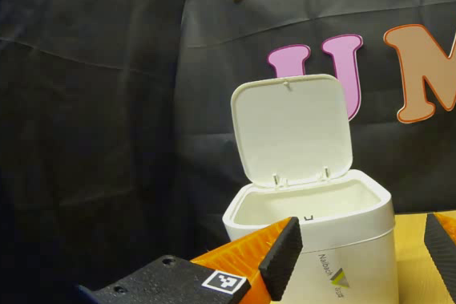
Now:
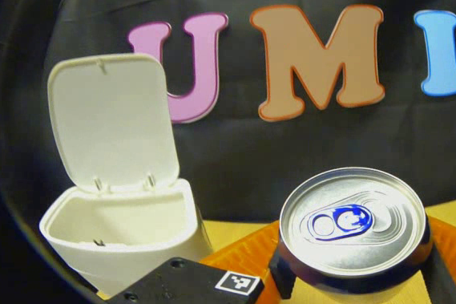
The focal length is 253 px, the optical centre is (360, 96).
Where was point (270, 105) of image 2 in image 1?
[407, 110]
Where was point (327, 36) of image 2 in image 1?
[449, 47]
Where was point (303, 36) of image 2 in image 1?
[430, 49]
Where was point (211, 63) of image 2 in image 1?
[353, 77]
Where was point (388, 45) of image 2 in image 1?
out of view
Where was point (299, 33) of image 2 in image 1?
[426, 47]
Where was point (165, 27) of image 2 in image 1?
[304, 49]
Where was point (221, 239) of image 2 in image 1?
hidden
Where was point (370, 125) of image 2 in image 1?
out of view
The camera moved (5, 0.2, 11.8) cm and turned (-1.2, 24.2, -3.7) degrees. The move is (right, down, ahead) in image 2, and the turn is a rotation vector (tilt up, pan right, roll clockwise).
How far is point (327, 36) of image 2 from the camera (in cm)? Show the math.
Same point in image 1: (449, 47)
Lens distortion: too large to triangulate
Estimated depth ≈ 60.0 cm
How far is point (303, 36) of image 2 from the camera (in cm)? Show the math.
Same point in image 1: (430, 49)
Lens distortion: too large to triangulate
Estimated depth ≈ 57.8 cm
